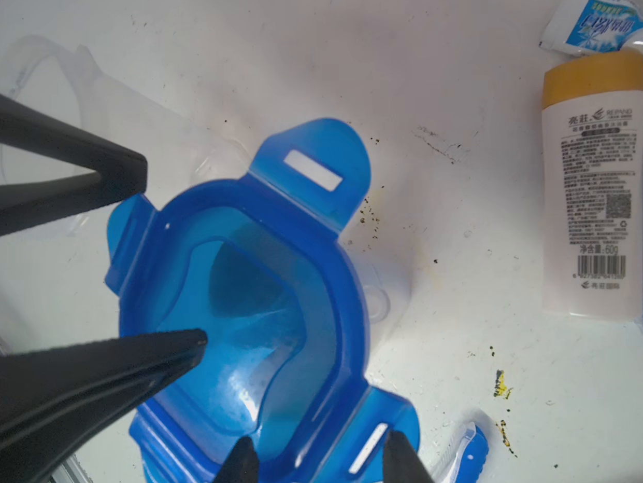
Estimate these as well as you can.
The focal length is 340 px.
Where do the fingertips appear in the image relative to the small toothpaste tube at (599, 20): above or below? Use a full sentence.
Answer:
In the image, the fingertips are below the small toothpaste tube at (599, 20).
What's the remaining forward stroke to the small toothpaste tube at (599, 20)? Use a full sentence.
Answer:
The forward distance from the fingertips along the approach axis to the small toothpaste tube at (599, 20) is 151 mm.
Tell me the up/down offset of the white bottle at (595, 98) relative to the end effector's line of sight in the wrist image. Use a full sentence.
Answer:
In the wrist view, the vertical jog that puts the tool tip in line with the white bottle at (595, 98) is 78 mm up.
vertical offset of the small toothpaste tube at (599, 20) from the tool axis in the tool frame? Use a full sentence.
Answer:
The vertical component of the small toothpaste tube at (599, 20)'s offset from the gripper axis, in the wrist image, is 111 mm up.
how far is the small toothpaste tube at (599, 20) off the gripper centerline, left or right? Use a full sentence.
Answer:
The arm's lateral step to align the jaws with the small toothpaste tube at (599, 20) is 153 mm to the right.
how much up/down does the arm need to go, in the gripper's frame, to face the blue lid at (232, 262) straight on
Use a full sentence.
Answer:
The vertical component of the blue lid at (232, 262)'s offset from the gripper axis, in the wrist image, is 38 mm up.
